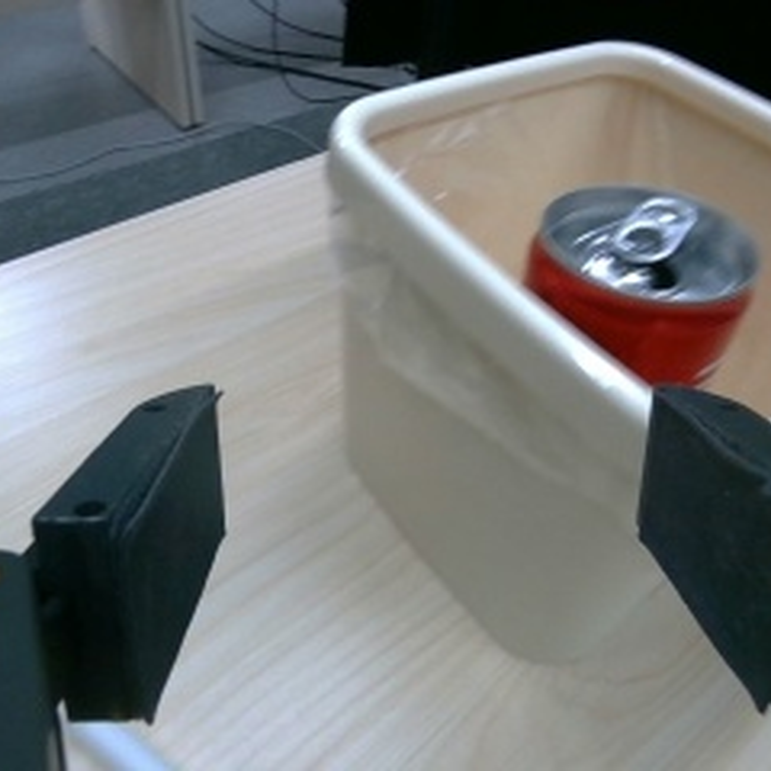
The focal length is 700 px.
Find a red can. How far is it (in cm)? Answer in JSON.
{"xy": [644, 265], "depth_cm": 16.9}
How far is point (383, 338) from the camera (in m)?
0.21
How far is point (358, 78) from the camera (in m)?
1.90
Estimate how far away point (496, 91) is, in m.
0.24
